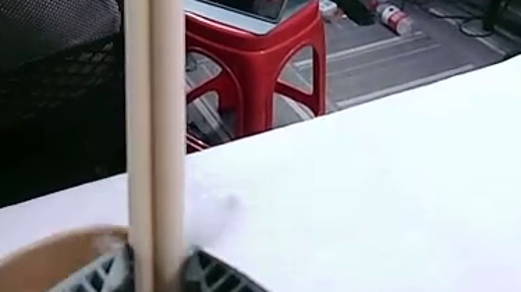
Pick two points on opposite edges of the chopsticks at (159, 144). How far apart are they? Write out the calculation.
Physical span ≈ 1.2 cm
Endpoints: (127, 144), (184, 144)
Span in the image = 184 - 127 = 57 px
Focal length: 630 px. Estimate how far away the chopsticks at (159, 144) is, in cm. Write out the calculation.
Depth = focal length × physical span / span in the image = 630 × 1.2 / 57 = 13.3 cm
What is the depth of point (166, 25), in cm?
13.1
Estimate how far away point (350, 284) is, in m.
0.385
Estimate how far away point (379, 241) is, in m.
0.406
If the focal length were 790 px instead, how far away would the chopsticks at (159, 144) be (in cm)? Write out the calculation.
Depth = focal length × physical span / span in the image = 790 × 1.2 / 57 = 16.6 cm
